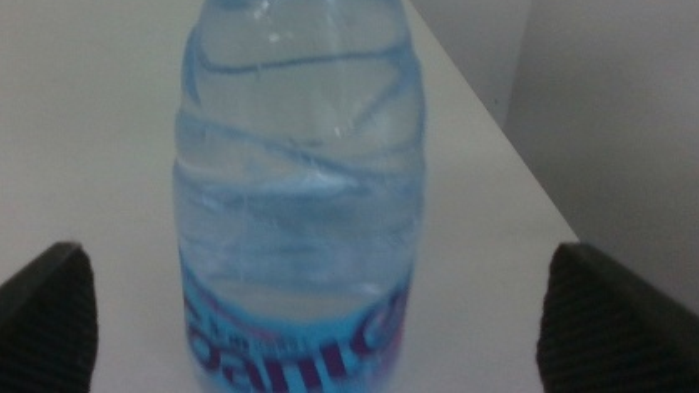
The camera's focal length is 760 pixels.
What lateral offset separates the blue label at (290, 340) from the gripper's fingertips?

left 0.5 centimeters

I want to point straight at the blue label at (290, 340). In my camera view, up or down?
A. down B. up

A

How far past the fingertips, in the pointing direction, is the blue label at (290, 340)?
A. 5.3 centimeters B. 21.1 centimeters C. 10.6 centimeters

A

